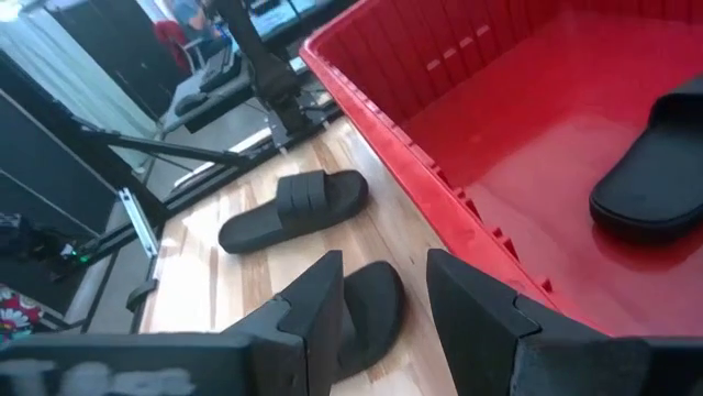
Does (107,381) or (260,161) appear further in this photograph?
(260,161)

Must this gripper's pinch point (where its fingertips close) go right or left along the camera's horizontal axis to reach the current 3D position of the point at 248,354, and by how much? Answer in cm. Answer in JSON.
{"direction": "left", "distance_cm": 2.1}

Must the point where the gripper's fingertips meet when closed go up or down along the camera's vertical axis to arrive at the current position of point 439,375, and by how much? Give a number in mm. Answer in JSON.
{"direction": "down", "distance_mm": 134}

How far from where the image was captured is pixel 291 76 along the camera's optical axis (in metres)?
0.698

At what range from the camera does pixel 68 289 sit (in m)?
2.424

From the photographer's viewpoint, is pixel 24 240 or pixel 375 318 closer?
pixel 375 318

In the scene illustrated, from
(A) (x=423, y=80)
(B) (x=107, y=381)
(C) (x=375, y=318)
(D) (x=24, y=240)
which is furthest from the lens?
(D) (x=24, y=240)

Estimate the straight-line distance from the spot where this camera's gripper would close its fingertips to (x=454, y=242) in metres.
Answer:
0.054

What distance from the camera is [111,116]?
3.675 metres

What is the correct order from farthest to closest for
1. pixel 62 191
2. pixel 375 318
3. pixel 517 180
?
pixel 62 191 → pixel 517 180 → pixel 375 318

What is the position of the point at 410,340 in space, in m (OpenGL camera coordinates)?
(0.057, -0.136, -0.344)

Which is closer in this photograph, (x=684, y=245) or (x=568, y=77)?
(x=684, y=245)

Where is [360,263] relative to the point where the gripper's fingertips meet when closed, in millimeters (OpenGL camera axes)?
(1, -61, -334)

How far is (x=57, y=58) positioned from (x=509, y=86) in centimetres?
427.6

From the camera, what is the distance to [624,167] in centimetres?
32.5

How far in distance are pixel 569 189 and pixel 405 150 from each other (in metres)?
0.256

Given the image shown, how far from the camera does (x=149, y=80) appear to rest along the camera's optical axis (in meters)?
4.447

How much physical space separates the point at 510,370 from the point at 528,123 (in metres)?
0.483

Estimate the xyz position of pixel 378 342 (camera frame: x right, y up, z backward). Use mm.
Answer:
(25, -135, -335)

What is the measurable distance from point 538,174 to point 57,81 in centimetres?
415.7

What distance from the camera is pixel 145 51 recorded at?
4361 millimetres

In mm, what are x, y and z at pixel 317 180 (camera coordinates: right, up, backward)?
(-49, 27, -524)

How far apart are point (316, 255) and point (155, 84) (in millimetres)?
4963

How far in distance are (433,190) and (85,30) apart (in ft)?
17.088

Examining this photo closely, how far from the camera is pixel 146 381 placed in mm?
36

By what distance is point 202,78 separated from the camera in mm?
1287

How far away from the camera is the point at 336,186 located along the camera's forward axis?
1.759 ft
